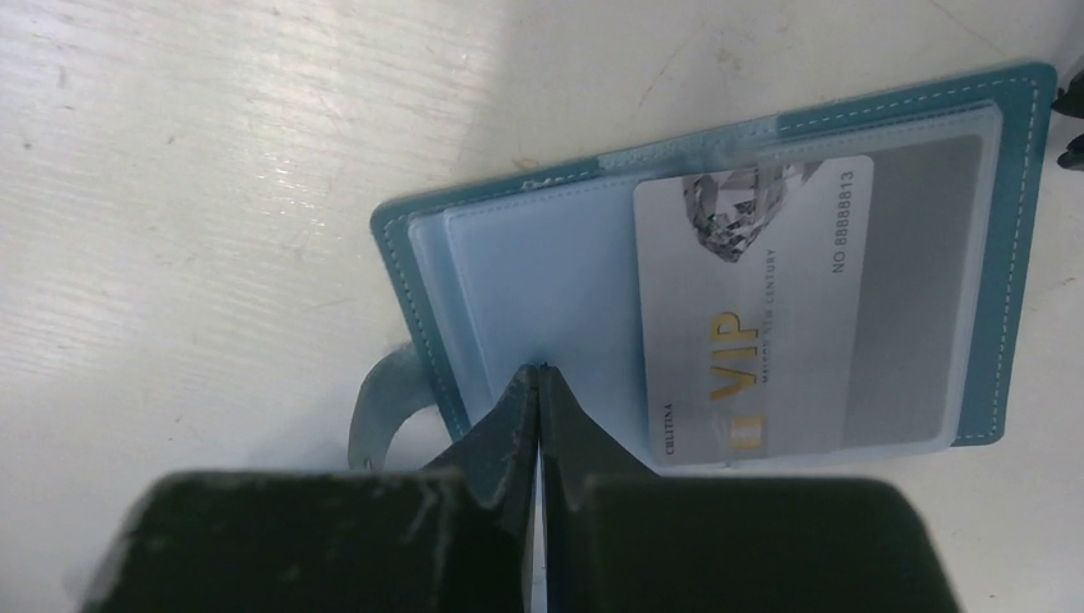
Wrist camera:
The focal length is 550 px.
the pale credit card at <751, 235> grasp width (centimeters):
5
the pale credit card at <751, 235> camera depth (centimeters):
13
